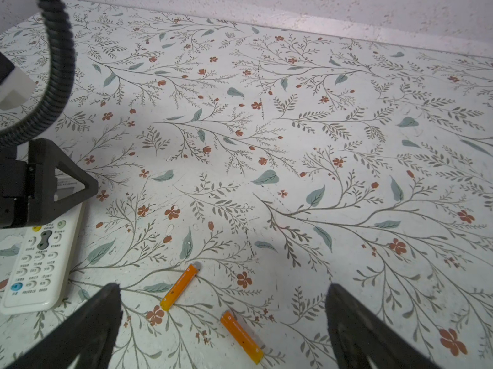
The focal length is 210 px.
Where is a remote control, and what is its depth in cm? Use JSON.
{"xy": [34, 291], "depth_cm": 19.5}
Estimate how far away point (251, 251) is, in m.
0.223
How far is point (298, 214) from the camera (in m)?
0.241
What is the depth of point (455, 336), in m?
0.181
